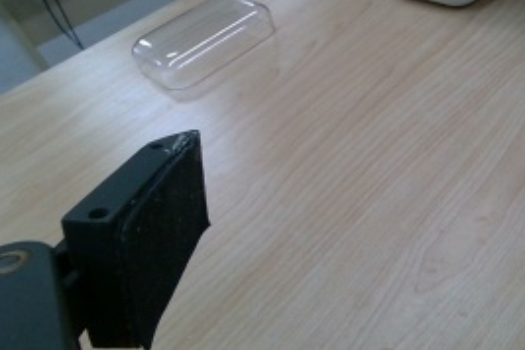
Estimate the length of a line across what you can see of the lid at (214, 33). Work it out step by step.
True size ≈ 13.8 cm
Opposite edges: (146, 73), (262, 6)
Size in the image = √((262 − 146)² + (73 − 6)²) = 134 px
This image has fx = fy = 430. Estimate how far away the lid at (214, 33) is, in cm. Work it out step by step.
Depth = focal length × true size / size in the image = 430 × 13.8 / 134 = 44.3 cm
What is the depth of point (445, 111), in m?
0.315
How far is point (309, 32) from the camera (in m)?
0.438
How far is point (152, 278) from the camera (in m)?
0.074
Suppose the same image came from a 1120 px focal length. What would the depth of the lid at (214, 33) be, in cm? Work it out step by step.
Depth = focal length × true size / size in the image = 1120 × 13.8 / 134 = 115.3 cm
